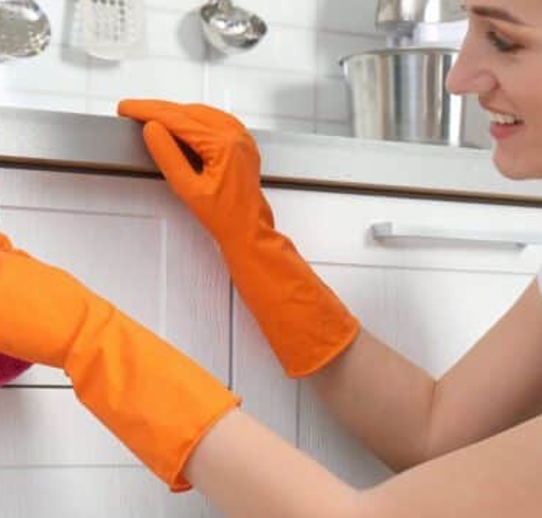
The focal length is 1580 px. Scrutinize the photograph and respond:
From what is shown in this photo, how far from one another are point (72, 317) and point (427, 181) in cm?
45

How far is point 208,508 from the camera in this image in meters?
1.48

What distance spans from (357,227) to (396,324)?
0.37 ft

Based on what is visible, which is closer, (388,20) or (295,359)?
(295,359)

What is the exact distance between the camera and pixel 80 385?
1.29 meters

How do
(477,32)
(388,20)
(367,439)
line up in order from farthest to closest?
(388,20) → (367,439) → (477,32)

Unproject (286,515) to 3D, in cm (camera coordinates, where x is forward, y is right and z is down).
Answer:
(124, 1, 20)

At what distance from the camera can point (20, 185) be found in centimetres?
138

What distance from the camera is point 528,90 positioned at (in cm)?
126

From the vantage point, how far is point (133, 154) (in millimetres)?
1423

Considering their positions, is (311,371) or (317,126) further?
(317,126)

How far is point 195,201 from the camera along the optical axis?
142cm

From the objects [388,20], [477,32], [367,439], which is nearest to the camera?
[477,32]

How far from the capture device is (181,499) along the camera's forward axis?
4.80ft

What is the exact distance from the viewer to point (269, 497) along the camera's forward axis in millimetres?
1247

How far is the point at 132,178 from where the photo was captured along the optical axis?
1.44 metres

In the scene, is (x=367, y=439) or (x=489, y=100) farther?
(x=367, y=439)

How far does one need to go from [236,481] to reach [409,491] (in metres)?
0.14

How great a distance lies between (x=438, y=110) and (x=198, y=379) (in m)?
0.76

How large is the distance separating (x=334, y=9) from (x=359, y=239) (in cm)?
77

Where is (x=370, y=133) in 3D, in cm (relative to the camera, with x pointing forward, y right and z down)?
(198, 13, -16)

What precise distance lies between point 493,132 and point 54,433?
466mm

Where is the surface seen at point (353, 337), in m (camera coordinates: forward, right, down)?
(1.51, 0.08, 0.08)
